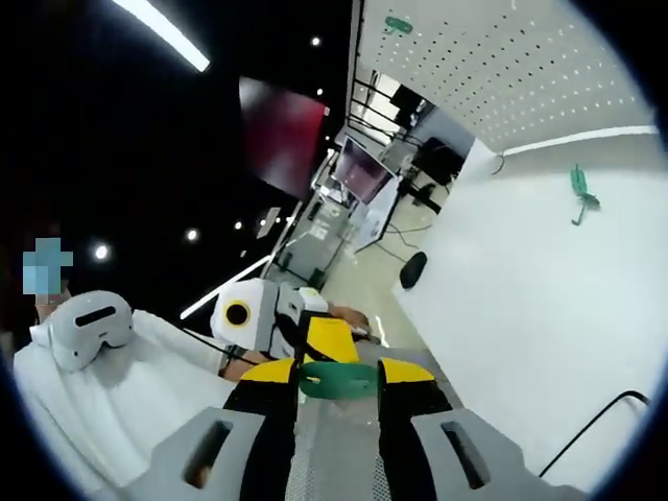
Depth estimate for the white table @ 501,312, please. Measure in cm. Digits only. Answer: 22
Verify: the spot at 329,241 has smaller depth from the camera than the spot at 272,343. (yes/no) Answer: No
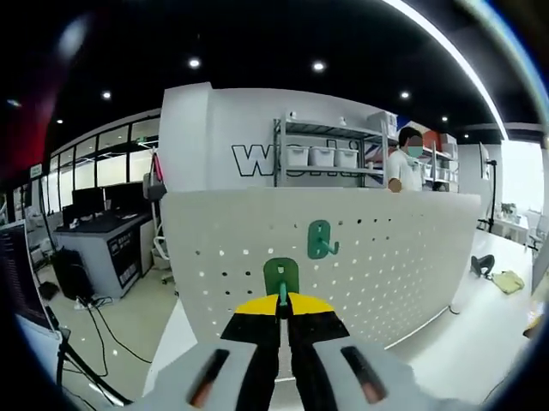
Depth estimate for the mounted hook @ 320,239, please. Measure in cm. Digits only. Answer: 19
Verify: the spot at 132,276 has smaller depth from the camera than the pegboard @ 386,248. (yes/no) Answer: No
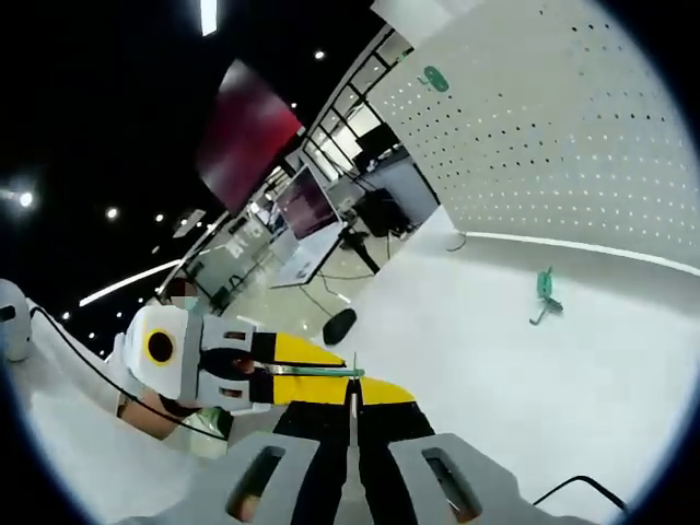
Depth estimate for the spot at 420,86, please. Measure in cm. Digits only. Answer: 27
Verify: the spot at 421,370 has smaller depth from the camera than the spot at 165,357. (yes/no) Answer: No
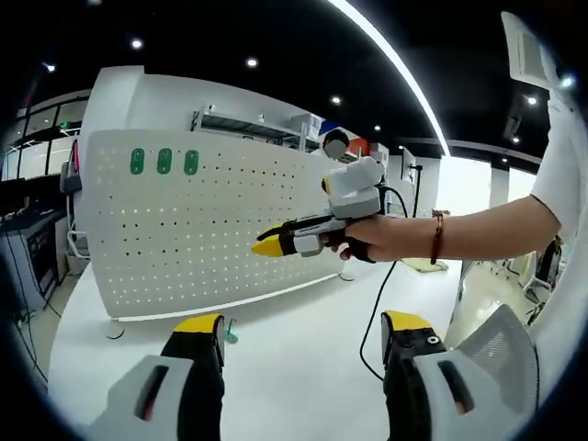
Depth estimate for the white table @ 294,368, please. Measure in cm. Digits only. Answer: 26
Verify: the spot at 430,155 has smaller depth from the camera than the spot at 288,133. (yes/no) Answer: No
